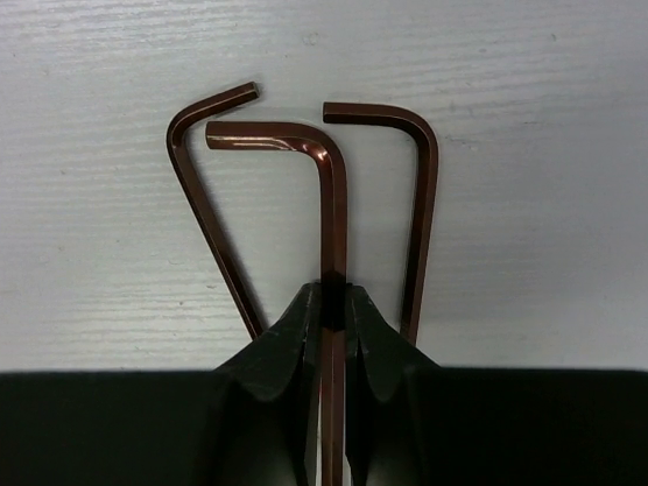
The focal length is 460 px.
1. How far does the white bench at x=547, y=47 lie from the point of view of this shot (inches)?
4.9 inches.
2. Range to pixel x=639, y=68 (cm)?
12.6 centimetres.
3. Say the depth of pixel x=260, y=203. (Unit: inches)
5.5 inches.
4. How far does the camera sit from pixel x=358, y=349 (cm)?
9.6 centimetres.
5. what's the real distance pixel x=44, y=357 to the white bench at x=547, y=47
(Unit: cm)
18.8 centimetres.
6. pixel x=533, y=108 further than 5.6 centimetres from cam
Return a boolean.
True
